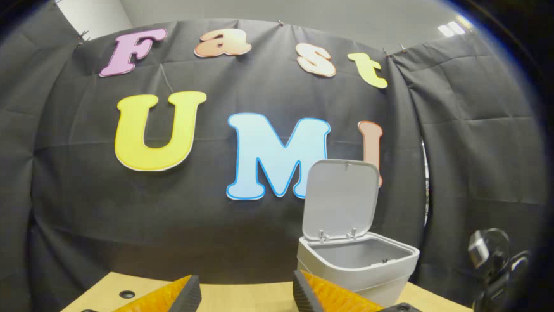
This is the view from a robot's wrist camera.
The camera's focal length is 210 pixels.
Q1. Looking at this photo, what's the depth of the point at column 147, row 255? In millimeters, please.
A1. 529 mm.

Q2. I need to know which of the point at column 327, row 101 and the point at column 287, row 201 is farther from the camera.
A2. The point at column 327, row 101.

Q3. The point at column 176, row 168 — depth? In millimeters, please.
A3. 619 mm.

